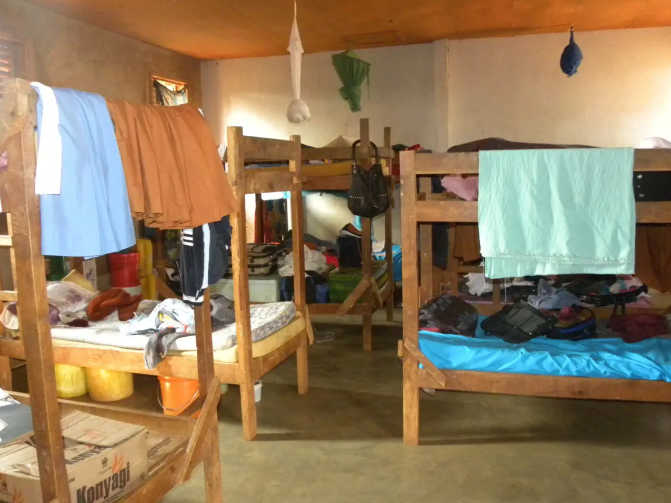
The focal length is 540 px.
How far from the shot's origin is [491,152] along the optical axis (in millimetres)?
2865

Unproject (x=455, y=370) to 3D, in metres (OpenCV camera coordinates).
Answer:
(0.71, 0.71, 3.20)

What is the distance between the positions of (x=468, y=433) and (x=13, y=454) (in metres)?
2.40

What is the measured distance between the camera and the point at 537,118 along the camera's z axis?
283 inches

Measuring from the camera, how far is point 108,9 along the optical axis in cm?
561

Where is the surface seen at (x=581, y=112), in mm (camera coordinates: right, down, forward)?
(3256, -1843, 7047)

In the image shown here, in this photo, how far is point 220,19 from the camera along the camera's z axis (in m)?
6.05

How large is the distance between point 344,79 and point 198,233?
5086mm

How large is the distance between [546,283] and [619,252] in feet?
6.49

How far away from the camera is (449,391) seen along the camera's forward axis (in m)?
3.95

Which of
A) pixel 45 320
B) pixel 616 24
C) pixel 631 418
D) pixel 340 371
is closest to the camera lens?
pixel 45 320

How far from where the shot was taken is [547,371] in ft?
10.2

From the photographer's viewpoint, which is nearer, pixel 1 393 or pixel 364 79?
pixel 1 393

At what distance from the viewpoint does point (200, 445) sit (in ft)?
7.86

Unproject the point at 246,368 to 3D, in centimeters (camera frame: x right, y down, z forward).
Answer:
(-53, 71, 328)

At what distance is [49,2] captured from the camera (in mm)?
5433

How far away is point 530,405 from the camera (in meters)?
3.69

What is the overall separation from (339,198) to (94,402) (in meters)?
4.78

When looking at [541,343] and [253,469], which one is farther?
[541,343]

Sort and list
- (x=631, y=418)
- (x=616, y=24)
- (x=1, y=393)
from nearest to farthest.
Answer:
1. (x=1, y=393)
2. (x=631, y=418)
3. (x=616, y=24)

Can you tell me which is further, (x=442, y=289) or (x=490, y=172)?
(x=442, y=289)

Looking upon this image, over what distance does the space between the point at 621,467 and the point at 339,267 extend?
3.76 m

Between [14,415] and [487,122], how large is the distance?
649 cm
